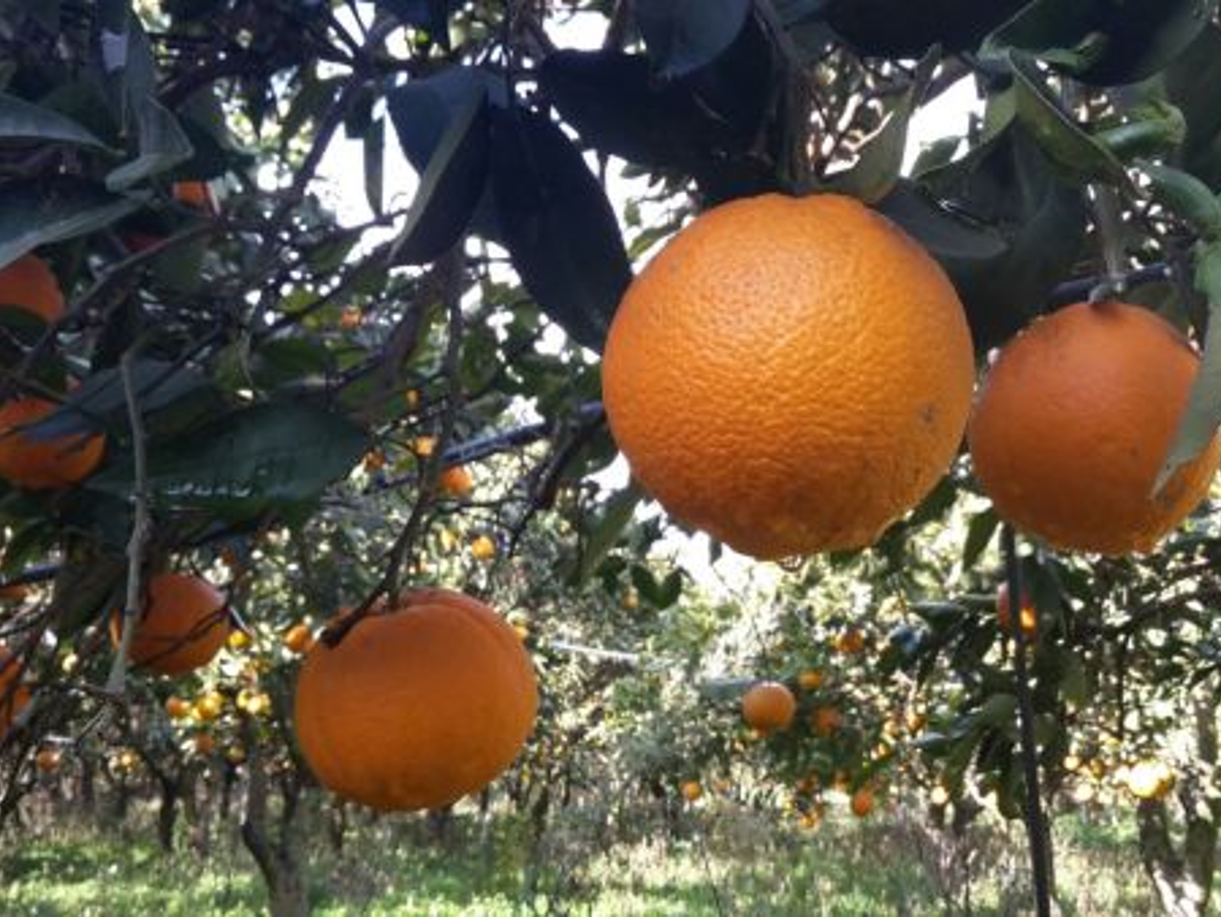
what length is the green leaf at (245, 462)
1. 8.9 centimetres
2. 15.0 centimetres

1. 8.9 centimetres

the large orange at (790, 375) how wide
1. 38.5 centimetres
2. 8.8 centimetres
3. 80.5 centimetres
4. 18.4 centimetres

2. 8.8 centimetres

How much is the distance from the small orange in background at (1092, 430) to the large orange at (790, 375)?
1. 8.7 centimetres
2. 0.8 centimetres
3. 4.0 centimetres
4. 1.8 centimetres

1. 8.7 centimetres

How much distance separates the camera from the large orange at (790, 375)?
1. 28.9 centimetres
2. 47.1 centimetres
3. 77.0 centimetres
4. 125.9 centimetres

2. 47.1 centimetres

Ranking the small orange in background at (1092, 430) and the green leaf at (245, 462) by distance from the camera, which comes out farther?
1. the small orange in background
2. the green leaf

2. the green leaf

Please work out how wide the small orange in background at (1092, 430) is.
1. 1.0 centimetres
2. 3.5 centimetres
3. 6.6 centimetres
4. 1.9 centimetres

3. 6.6 centimetres

